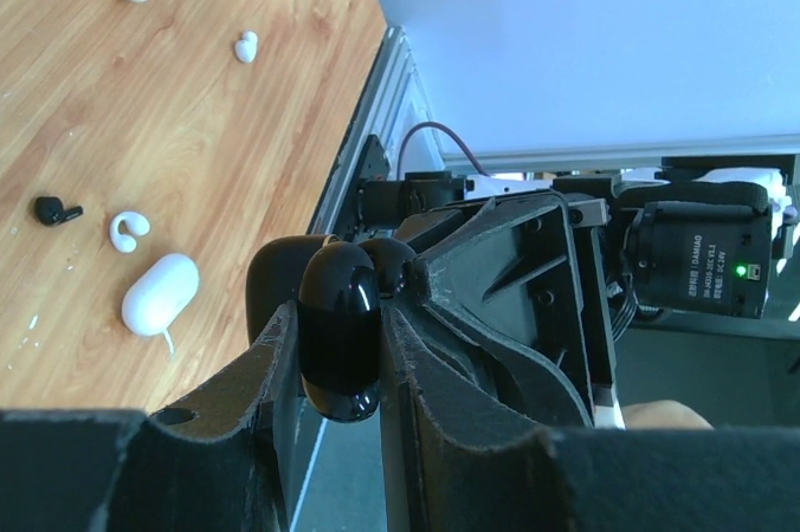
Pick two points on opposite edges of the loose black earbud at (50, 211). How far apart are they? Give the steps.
Real size ≈ 2.9 cm
Endpoints: (32, 211), (83, 211)
Size in the image = 83 - 32 = 51 px
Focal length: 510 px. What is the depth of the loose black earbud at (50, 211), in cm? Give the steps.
Distance from the camera = focal length * real size / size in the image = 510 * 2.9 / 51 = 29.0 cm
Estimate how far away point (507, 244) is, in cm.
18.7
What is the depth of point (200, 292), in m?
0.417
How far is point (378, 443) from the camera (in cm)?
74.9
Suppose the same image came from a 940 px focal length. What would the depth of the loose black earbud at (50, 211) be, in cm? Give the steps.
Distance from the camera = focal length * real size / size in the image = 940 * 2.9 / 51 = 53.5 cm
